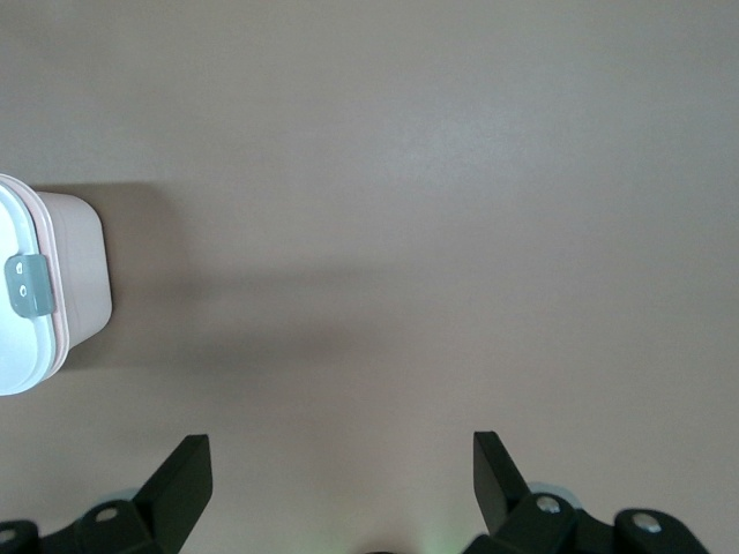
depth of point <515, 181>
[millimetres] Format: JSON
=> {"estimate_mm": 583}
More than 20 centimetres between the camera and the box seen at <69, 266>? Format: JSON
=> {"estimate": true}
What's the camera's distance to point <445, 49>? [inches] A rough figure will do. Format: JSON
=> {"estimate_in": 22}
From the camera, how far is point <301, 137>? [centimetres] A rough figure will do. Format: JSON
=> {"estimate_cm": 58}
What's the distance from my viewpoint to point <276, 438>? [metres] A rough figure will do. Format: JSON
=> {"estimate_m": 0.66}
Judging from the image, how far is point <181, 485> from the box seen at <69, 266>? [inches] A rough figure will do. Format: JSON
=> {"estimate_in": 19}
